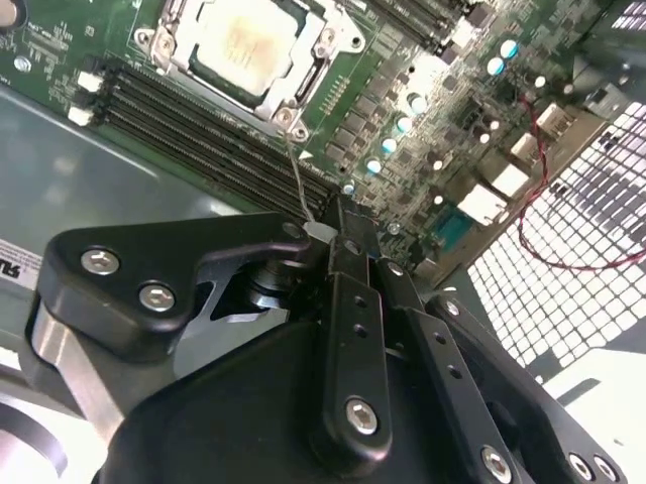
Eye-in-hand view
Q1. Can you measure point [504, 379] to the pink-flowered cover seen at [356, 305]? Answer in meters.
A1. The camera can't see the pink-flowered cover from here.

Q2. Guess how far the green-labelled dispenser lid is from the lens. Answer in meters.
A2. The camera can't see the green-labelled dispenser lid from here.

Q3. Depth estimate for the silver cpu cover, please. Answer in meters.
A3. 0.21 meters

